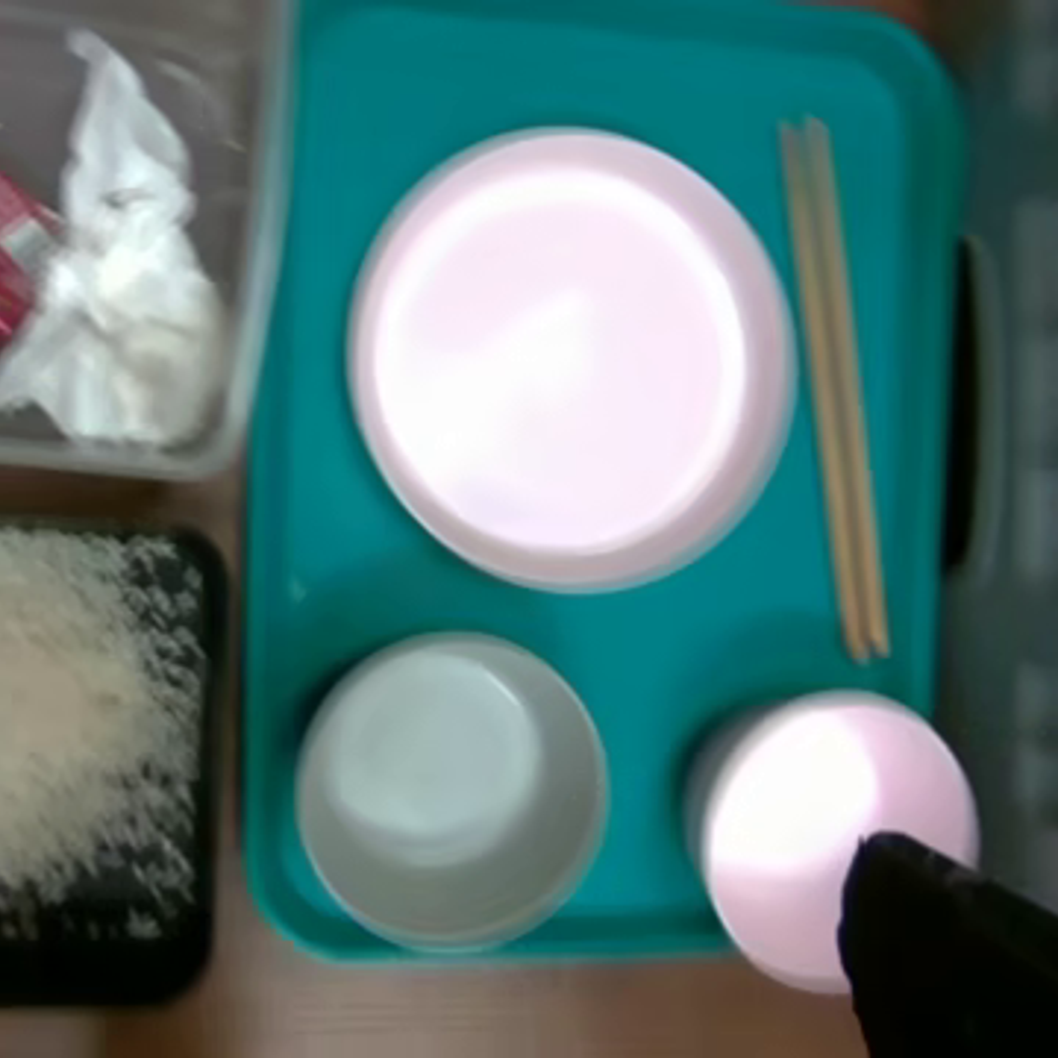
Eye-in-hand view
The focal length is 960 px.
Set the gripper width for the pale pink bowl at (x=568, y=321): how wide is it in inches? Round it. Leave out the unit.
7
